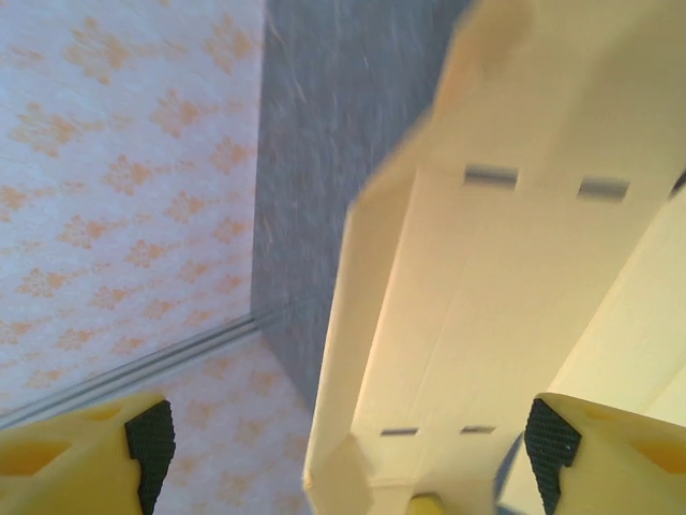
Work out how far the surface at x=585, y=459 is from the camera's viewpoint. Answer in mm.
71 mm

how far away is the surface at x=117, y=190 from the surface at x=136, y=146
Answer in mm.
63 mm

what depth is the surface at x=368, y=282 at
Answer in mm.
156 mm

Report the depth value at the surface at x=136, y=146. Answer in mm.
463 mm

